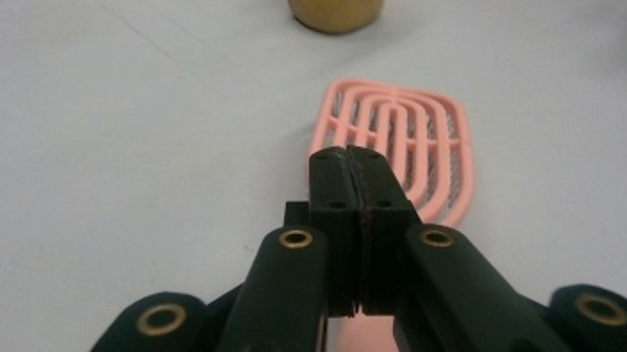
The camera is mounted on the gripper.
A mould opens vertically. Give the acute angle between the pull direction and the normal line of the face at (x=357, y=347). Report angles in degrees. 2
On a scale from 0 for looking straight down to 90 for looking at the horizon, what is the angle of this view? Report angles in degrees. 45
